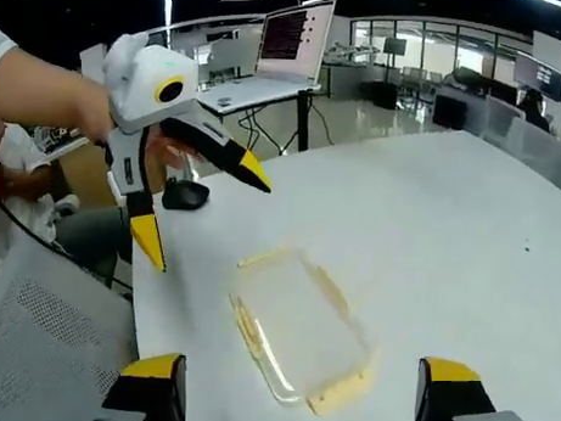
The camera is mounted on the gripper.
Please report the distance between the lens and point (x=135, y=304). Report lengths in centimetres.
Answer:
approximately 27.4 centimetres
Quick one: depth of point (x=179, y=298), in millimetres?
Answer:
approximately 281 millimetres
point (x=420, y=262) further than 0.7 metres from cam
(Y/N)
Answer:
N
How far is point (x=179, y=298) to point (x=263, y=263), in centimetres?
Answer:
approximately 11.6 centimetres
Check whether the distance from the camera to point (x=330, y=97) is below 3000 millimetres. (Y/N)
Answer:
N
